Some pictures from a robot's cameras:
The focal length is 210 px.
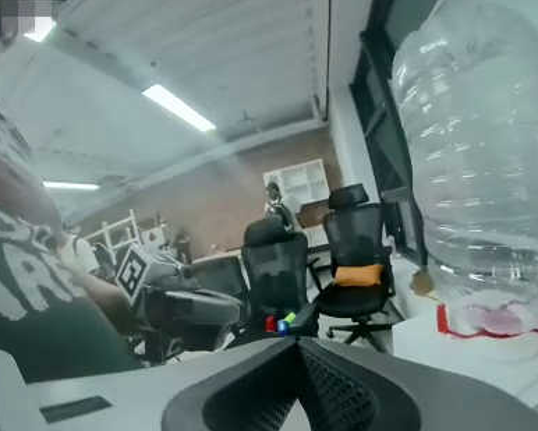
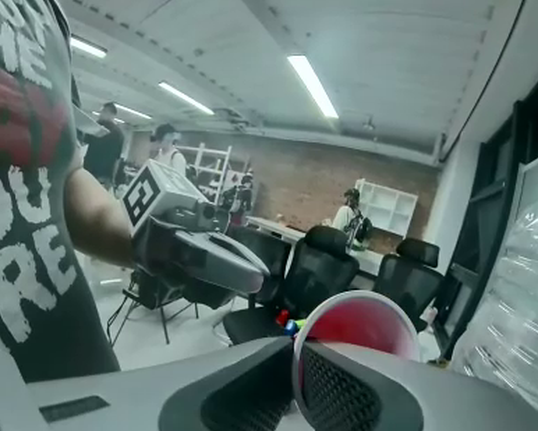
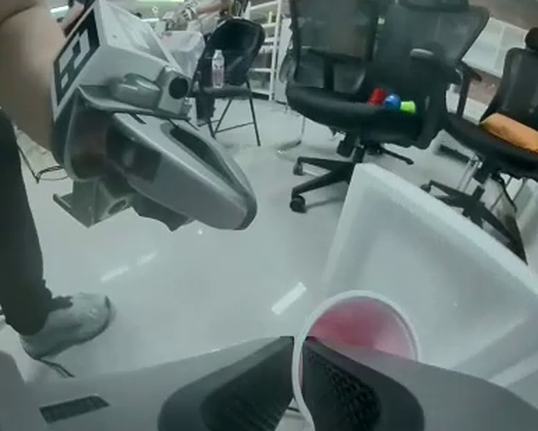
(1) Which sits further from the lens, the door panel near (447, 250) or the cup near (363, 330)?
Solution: the door panel
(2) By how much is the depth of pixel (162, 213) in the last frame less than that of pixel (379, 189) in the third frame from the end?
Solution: 2.08 m
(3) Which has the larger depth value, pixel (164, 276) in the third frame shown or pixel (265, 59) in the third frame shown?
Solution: pixel (265, 59) in the third frame shown
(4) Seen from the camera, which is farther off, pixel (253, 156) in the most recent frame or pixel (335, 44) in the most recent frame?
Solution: pixel (253, 156) in the most recent frame
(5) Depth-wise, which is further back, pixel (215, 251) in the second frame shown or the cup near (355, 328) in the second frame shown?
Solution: pixel (215, 251) in the second frame shown
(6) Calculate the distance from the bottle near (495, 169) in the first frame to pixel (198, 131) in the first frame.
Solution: 3.67 m
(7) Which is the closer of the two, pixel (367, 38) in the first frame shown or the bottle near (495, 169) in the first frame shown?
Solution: the bottle near (495, 169) in the first frame shown
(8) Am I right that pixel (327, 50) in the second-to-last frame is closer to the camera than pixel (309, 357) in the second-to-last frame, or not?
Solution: no
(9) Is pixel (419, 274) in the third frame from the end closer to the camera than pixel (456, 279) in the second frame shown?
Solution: yes
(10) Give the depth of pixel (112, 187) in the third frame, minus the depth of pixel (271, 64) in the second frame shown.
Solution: -2.23 m
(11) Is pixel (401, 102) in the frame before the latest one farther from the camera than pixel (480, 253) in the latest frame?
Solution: yes
